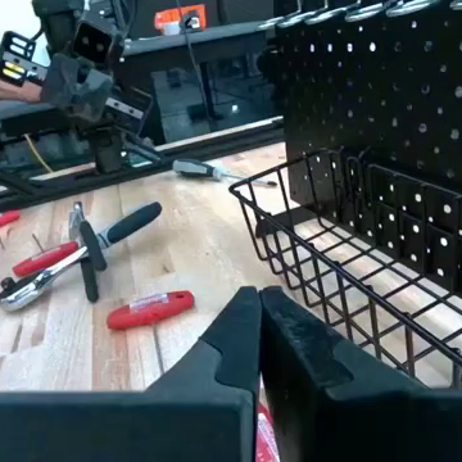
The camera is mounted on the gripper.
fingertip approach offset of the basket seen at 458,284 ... 0.167 meters
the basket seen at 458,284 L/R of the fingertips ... right
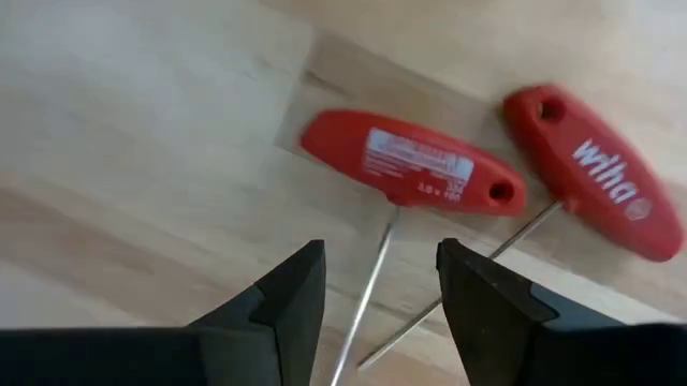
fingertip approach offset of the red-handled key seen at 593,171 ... 0.015 meters
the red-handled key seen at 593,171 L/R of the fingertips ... right
